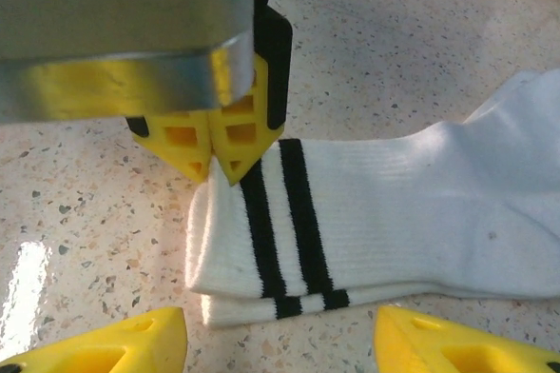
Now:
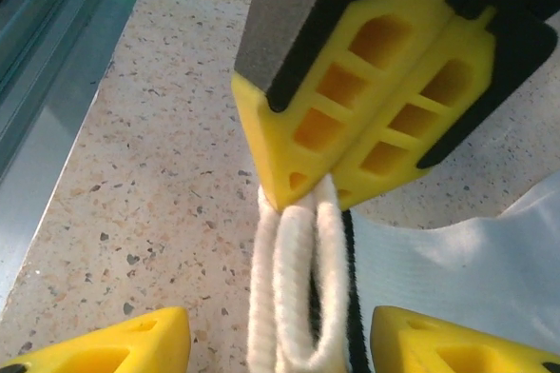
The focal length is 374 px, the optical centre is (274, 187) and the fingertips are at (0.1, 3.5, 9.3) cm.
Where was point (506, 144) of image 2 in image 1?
[437, 60]
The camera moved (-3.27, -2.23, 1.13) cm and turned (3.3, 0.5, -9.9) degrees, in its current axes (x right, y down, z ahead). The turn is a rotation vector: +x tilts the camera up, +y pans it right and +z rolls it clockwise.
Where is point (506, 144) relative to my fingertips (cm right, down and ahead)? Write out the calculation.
In image 1: (437, 60)
Lens distortion: small
Without the rotation = (437, 60) rotated by (-3.3, -0.5, 9.9) degrees = (448, 113)
Disparity in x = 448 - 506 = -58 px
Pixels from centre = 448 - 274 = 174 px
Depth = (focal length * move right - pixels from centre * move ahead) / disparity = (374 * (-3.27) - 174 * 1.13) / (-58) = (-1222.98 - 196.62) / (-58) = -1419.6 / (-58) = 24.5 cm
Right of the camera: about 15.4 cm
Down from the camera: about -2.9 cm
Offset = (right, down, depth) - fingertips = (15.4, -2.9, 24.5) - (0.1, 3.5, 9.3) = (15.3, -6.4, 15.2) cm
Is that point where the fingertips would close? no
